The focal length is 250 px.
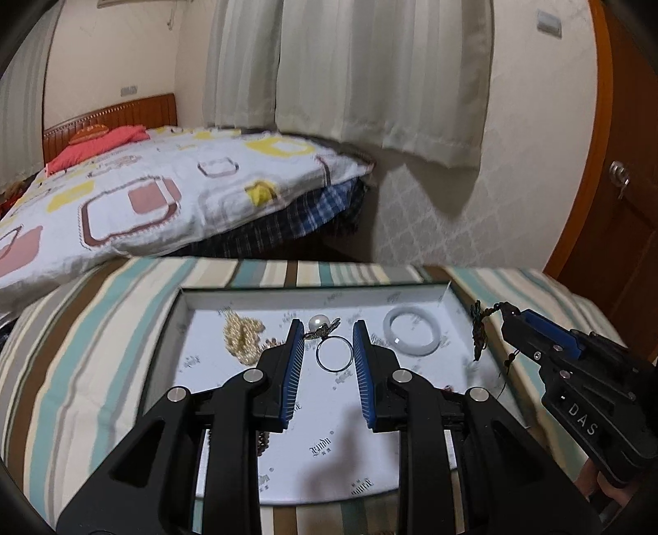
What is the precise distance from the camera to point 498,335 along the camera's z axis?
27.0cm

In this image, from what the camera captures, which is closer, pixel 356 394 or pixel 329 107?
pixel 356 394

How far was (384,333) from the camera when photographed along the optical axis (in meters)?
0.268

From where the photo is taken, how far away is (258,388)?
70 millimetres

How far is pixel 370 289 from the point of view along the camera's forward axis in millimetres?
285

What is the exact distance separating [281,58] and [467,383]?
3.986ft

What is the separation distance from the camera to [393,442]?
0.170 metres

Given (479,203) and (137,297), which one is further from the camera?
(479,203)

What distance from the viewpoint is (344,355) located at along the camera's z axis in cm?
24.3

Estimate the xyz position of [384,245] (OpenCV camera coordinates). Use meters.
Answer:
(0.224, -0.084, 1.013)

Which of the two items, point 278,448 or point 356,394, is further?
point 356,394

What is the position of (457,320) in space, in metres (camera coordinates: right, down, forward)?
(0.157, 0.067, 0.276)

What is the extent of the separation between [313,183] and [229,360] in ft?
1.960

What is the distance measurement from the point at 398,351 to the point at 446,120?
2.080ft

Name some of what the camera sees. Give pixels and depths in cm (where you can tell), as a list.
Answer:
- shallow dark-green cardboard tray [449, 291]: 29.7 cm
- pale milky bangle [412, 338]
- pearl ring [334, 353]

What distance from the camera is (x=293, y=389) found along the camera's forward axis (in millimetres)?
78

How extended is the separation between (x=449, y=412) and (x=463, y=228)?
836 mm

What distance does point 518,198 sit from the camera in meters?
0.598
